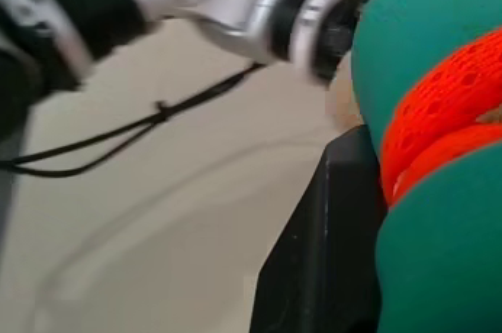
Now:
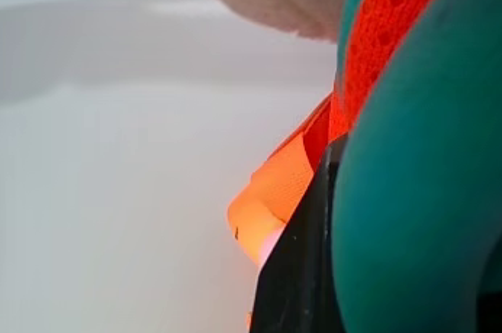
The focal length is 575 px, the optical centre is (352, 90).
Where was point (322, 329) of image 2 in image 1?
on the gripper
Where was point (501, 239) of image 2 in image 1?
on the gripper
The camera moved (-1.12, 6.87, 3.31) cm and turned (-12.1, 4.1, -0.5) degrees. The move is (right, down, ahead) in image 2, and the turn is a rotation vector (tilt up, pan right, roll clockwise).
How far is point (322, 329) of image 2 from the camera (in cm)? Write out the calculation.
Match in image 1: it moves with the camera, so can't triangulate
Depth by eye: about 5.9 cm
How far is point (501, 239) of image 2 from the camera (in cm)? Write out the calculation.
Match in image 1: it moves with the camera, so can't triangulate
Depth by eye: about 5.8 cm
